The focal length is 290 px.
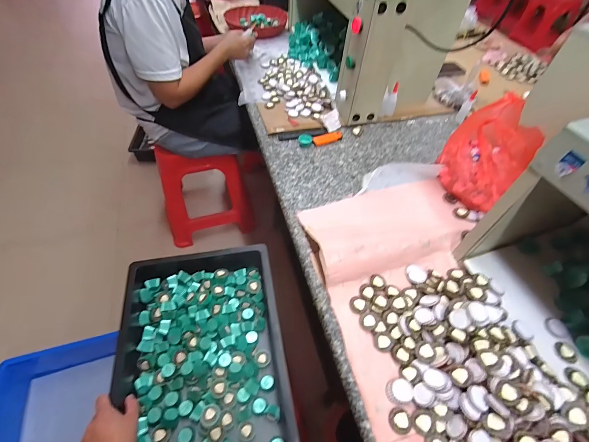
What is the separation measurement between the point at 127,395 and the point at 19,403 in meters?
0.712

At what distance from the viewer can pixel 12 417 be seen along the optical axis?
879 millimetres

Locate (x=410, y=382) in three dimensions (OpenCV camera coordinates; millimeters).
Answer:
(159, 221, 397)

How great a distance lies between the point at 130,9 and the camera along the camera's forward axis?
728 mm

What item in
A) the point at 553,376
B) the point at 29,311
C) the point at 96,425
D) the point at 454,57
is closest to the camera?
the point at 553,376

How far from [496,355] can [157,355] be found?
60.8cm

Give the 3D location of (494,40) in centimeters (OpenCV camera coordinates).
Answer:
(84.9, -76.7, 123.8)

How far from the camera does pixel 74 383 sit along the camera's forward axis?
1.057 m

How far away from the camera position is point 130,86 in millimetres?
901

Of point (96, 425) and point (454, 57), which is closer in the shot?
point (96, 425)

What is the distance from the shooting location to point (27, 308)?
4.479ft

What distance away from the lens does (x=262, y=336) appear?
25.70 inches

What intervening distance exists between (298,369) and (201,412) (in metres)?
0.756

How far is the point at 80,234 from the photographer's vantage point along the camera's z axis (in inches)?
57.14

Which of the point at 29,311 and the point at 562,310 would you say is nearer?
the point at 562,310

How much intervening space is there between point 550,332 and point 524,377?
0.421 feet

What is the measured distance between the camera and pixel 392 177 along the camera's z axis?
25.25 inches

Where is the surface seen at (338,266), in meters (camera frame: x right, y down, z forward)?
(0.073, 0.075, 0.482)

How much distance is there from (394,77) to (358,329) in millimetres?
669

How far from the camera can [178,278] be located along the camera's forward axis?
70.0cm

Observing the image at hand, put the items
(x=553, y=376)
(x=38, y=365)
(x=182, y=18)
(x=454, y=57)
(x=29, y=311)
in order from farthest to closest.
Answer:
(x=29, y=311) → (x=454, y=57) → (x=38, y=365) → (x=182, y=18) → (x=553, y=376)

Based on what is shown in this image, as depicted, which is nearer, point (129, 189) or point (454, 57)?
point (454, 57)

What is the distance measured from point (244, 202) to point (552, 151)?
1.090 m
